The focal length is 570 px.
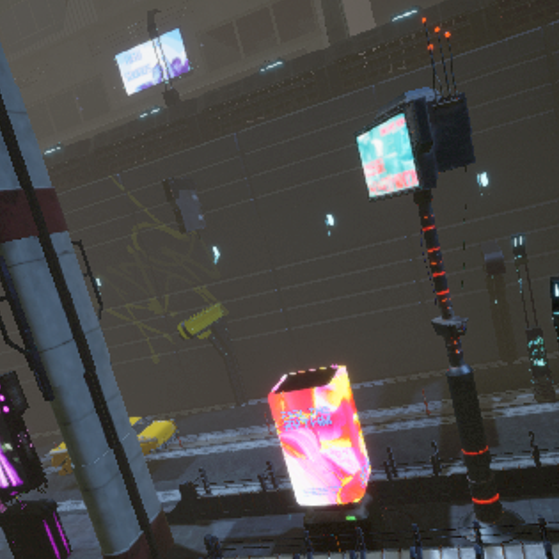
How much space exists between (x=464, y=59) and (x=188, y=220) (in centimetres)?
1211

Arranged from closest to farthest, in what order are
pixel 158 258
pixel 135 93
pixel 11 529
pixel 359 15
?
1. pixel 11 529
2. pixel 158 258
3. pixel 135 93
4. pixel 359 15

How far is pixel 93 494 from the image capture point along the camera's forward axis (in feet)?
43.1

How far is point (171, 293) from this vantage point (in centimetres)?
2730

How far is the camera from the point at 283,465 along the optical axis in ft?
61.6

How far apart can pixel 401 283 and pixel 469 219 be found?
363 cm

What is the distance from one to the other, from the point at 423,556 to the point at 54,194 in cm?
1193

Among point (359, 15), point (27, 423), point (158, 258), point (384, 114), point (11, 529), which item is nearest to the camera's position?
point (384, 114)

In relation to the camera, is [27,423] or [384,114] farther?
[27,423]

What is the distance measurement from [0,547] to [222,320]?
42.1 feet

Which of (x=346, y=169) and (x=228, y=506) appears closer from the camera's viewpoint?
(x=228, y=506)

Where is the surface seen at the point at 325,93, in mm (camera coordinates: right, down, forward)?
(1825, -7415, 24258)

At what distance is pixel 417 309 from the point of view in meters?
24.2

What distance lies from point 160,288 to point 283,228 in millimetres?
6866

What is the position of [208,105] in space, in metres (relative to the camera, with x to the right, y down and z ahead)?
(-3.16, -7.44, 25.84)

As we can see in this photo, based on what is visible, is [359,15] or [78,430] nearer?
[78,430]

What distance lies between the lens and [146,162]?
88.1 ft

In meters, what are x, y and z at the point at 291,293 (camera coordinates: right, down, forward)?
(0.51, 0.77, 25.56)

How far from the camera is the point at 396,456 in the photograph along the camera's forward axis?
1736 centimetres

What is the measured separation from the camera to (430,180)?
34.7ft

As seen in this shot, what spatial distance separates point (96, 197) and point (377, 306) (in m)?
14.1

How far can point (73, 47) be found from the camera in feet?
141

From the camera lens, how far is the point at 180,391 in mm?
28320
